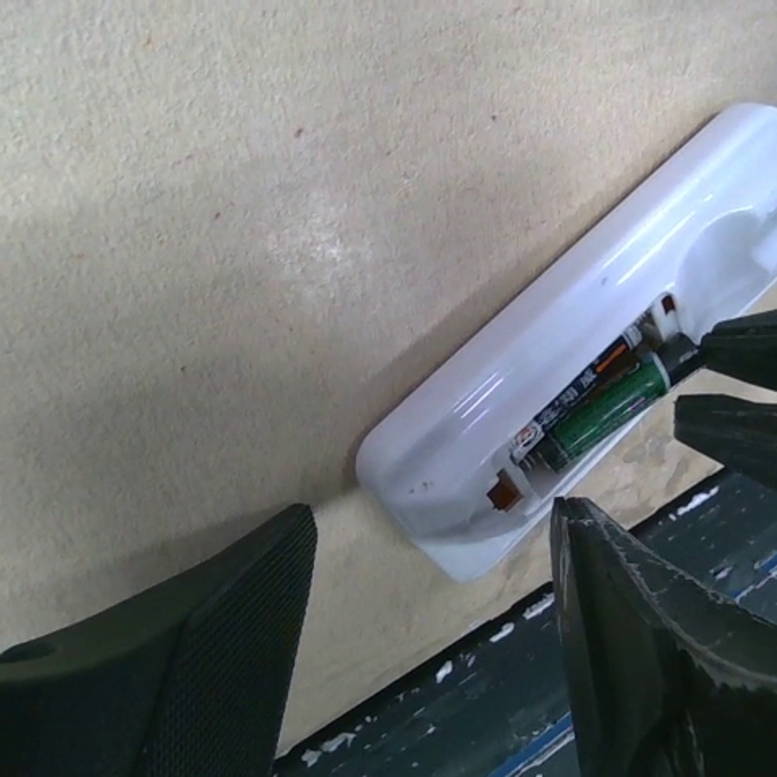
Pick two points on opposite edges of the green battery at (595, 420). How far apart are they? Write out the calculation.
Actual size: about 4.4 cm
Edge pixels: (539, 462), (695, 346)
Apparent size = sqrt((695 - 539)^2 + (462 - 346)^2) = 194 px
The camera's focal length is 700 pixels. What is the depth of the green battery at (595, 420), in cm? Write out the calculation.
Depth = focal length * actual size / apparent size = 700 * 4.4 / 194 = 15.9 cm
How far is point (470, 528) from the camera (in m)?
0.153
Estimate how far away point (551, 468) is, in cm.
15.8
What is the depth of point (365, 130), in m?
0.124
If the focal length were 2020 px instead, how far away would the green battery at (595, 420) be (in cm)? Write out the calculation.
Depth = focal length * actual size / apparent size = 2020 * 4.4 / 194 = 45.8 cm
